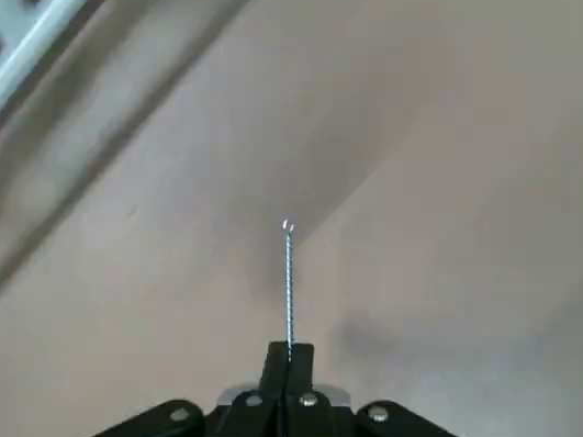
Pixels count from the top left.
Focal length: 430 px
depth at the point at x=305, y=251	0.188 m
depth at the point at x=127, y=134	0.189 m
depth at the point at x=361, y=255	0.186 m
